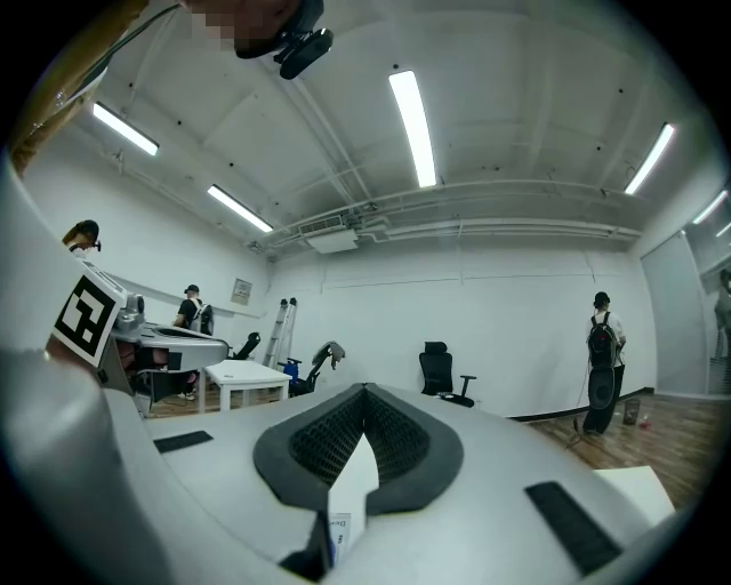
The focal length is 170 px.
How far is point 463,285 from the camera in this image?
8.020 feet

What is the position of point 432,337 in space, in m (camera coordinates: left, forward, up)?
(-0.991, 2.419, -0.588)

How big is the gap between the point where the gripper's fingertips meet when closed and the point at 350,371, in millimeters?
2877

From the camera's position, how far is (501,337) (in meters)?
2.035

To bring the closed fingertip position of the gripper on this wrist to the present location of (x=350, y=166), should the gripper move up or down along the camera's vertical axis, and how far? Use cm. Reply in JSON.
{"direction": "up", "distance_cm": 188.2}

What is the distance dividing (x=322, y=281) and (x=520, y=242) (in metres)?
3.700

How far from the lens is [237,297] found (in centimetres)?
327.8

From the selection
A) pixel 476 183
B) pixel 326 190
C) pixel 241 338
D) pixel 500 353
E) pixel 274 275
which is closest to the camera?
pixel 476 183

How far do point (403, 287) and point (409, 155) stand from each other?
1999 mm

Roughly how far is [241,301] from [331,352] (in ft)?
8.513

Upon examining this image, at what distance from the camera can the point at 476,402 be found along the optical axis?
1.940 meters

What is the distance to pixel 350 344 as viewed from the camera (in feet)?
9.383

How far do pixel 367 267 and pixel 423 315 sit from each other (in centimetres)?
133.4

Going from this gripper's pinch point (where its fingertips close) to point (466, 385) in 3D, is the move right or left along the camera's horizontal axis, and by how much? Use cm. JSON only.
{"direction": "right", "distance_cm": 129.6}

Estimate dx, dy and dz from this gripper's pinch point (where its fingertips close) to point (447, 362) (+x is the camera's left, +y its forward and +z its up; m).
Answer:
(-1.143, 2.074, -0.847)

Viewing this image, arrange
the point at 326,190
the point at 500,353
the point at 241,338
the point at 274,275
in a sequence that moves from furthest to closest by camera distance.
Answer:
1. the point at 274,275
2. the point at 241,338
3. the point at 326,190
4. the point at 500,353

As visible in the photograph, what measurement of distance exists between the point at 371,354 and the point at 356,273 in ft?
4.879

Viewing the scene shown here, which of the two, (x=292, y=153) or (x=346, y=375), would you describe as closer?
(x=292, y=153)

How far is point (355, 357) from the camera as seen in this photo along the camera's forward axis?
276.2 centimetres

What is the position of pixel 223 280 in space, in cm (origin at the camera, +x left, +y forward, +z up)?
(296.3, 299.8, 36.5)

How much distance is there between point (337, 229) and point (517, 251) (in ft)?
9.796

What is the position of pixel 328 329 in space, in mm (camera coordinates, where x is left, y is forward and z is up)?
(676, 3092, -583)

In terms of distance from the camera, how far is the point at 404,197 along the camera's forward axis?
8.415ft

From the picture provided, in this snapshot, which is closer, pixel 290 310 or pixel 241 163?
pixel 241 163

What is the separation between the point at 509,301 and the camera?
82.70 inches

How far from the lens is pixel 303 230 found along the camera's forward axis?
2774 millimetres

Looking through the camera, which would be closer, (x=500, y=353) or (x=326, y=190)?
(x=500, y=353)
